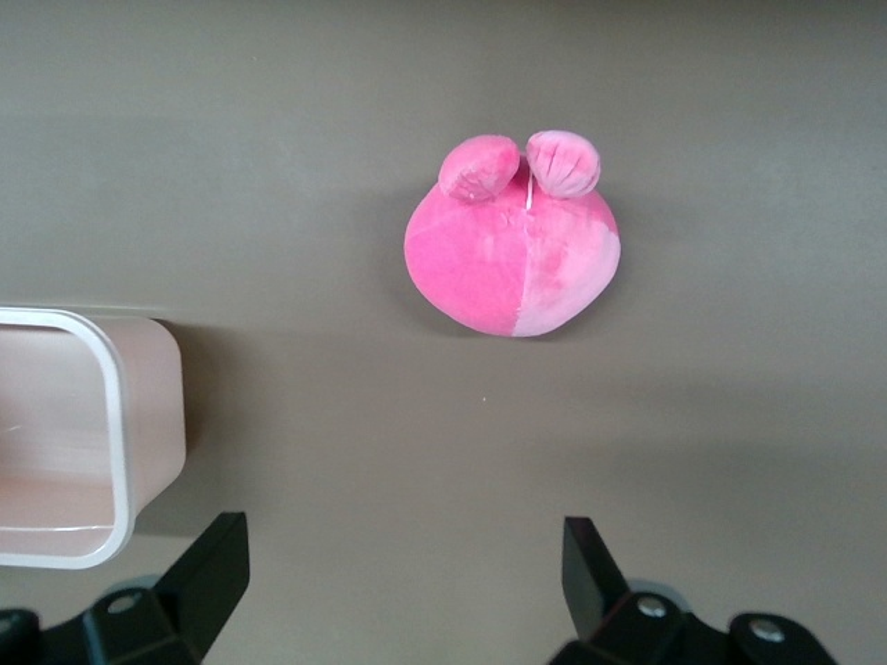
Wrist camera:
**Question:** On which side, left or right, of the fingers is the toy @ (x=513, y=238)?
**Answer:** right

**Question:** In the eye-in-hand camera, how far vertically is the toy @ (x=513, y=238) from the gripper's approach line in meters?
**Answer:** 0.103 up

